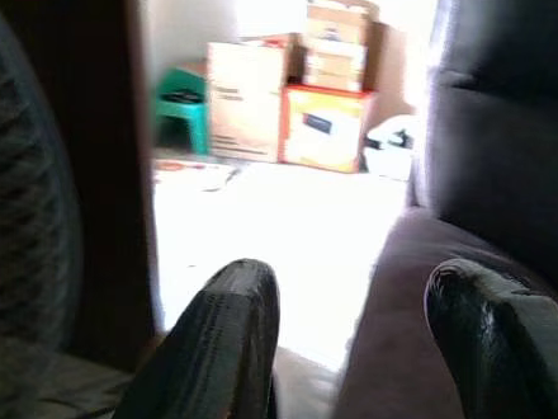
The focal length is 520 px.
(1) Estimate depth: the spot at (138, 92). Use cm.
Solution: 93.0cm
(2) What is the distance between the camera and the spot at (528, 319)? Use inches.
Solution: 2.7in
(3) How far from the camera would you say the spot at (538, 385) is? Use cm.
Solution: 5.8cm
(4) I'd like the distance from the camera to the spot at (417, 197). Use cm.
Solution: 76.0cm
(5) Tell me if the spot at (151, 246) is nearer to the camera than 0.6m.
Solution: no
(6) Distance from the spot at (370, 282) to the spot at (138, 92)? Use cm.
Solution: 56.7cm
